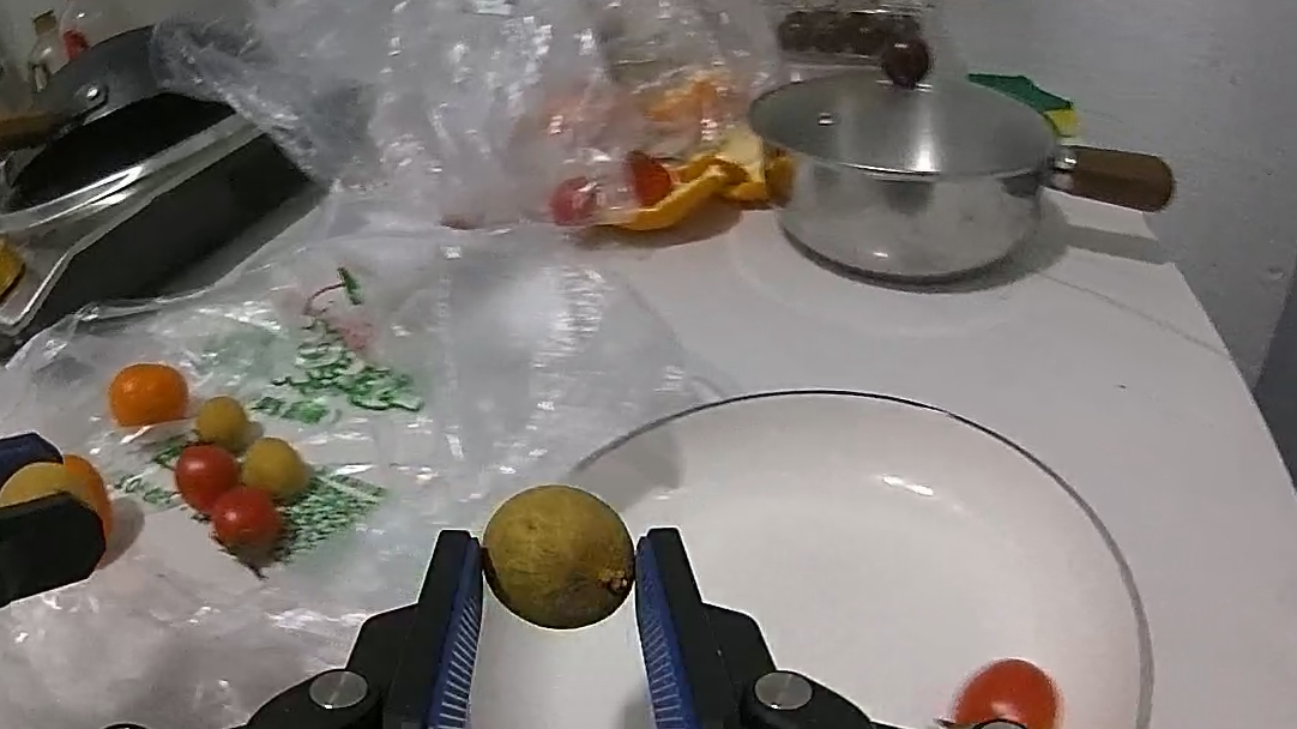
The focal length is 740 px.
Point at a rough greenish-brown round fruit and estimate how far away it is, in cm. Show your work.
Position in the image: (556, 548)
Edge pixels: (551, 486), (566, 629)
Size in the image = sqrt((566 - 551)**2 + (629 - 486)**2) = 144 px
True size ~ 2.4 cm
Distance = focal length * true size / size in the image = 740 * 2.4 / 144 = 12.3 cm
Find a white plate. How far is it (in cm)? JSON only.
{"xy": [897, 548], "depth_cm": 20.5}
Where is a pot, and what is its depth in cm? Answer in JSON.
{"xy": [923, 180], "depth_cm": 28.6}
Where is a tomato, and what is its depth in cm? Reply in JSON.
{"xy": [1009, 690], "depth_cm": 13.6}
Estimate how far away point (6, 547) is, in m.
0.107
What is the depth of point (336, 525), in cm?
26.8
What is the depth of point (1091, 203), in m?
0.369
